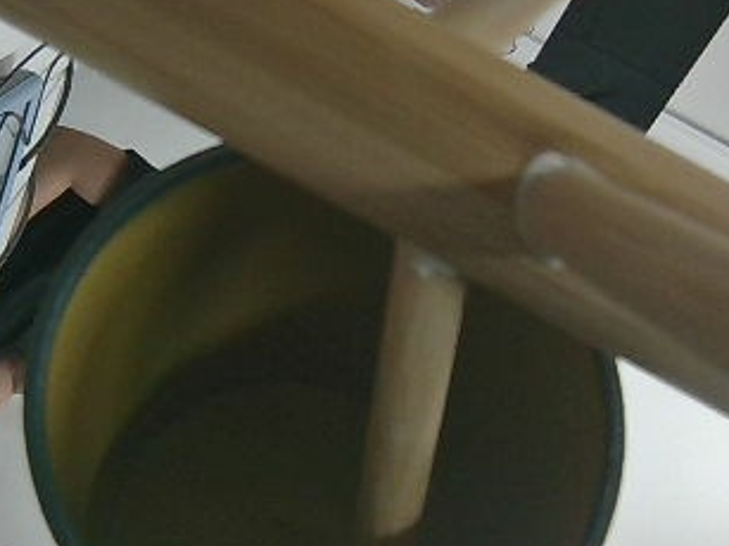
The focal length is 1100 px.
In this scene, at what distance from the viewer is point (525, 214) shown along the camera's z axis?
0.388 feet

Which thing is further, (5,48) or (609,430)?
(5,48)

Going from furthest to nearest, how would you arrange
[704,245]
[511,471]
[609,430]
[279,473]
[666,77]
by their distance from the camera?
1. [666,77]
2. [279,473]
3. [511,471]
4. [609,430]
5. [704,245]

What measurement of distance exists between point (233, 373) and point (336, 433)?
0.066ft

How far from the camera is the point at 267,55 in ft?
0.395

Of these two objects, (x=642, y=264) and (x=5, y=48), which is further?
(x=5, y=48)

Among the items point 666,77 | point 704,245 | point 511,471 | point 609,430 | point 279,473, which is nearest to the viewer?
point 704,245

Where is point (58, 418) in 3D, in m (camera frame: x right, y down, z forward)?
(-0.038, 0.018, 0.136)

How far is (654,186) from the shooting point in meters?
0.122

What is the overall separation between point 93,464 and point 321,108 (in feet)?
0.248

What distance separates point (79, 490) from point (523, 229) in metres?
0.077

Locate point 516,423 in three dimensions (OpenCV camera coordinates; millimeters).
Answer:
(21, 21, 155)

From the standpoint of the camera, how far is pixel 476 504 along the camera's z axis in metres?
0.163

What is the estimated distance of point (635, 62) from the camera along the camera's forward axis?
0.969 m

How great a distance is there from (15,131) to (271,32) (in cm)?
97.2

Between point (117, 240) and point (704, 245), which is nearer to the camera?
point (704, 245)

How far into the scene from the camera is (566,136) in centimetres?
12.2

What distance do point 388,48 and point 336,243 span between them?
0.045 metres

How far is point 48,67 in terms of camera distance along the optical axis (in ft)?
3.702

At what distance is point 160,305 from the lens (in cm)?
16.1

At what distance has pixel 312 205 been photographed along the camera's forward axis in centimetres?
15.5

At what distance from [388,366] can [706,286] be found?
52 millimetres

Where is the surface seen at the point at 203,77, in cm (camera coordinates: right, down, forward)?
(-1.8, -2.2, 12.2)
